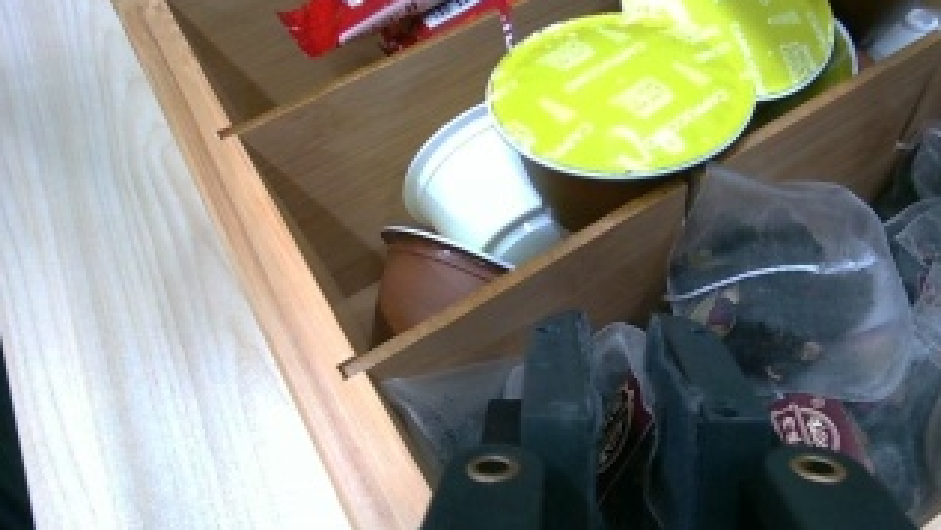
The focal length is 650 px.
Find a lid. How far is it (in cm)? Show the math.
Pixel: (617, 99)
Edges: (489, 95), (754, 95)
Size in pixels = 754 - 489 = 265 px
Actual size ≈ 5.1 cm
Depth = focal length · actual size / size in pixels = 650 · 5.1 / 265 = 12.5 cm
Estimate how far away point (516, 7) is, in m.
0.154
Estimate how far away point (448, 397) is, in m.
0.112
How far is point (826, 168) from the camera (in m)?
0.147
